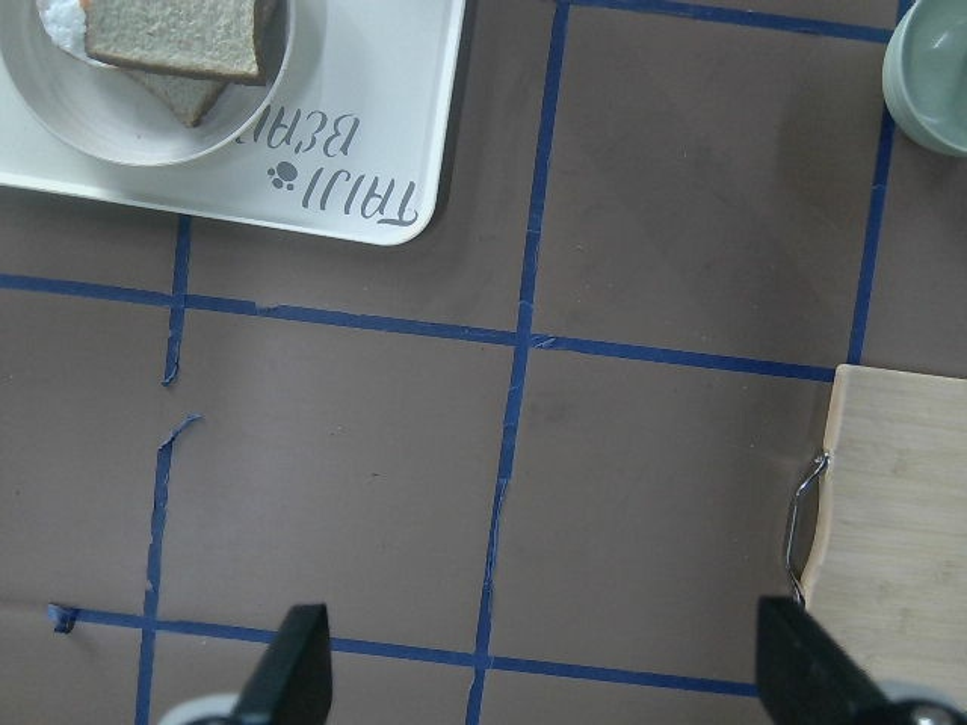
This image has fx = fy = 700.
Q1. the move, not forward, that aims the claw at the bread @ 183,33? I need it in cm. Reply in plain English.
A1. Move the gripper 20.3 centimetres left and 23.2 centimetres up.

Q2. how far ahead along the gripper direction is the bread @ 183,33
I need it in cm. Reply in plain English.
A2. Roughly 30.7 centimetres ahead of the tips.

